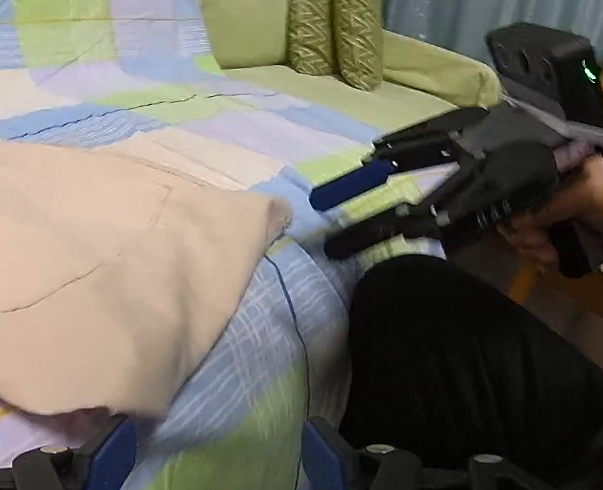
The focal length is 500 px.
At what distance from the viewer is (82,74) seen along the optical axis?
0.639m

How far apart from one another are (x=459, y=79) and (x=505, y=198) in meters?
1.419

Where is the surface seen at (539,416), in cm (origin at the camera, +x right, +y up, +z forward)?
(17.0, -11.1, 30.0)

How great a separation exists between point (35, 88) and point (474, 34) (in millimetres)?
1472

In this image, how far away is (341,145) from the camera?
1.845 feet

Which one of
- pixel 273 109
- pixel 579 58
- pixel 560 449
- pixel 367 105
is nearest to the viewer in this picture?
pixel 579 58

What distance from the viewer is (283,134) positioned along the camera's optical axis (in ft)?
1.812

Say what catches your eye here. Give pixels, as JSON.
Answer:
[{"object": "beige garment", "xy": [22, 271]}]

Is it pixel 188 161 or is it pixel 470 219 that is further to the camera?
pixel 188 161

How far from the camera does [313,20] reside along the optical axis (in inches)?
46.59

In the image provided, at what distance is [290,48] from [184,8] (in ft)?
1.491

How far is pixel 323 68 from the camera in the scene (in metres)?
1.237

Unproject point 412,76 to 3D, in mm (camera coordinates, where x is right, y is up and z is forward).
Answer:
(371, 549, 1509)

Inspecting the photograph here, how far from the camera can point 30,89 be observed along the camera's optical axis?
55.4 centimetres

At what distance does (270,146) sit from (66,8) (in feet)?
1.377

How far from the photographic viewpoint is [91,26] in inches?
26.18

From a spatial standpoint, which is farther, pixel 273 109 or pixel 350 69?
pixel 350 69

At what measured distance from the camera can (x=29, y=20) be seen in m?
0.573
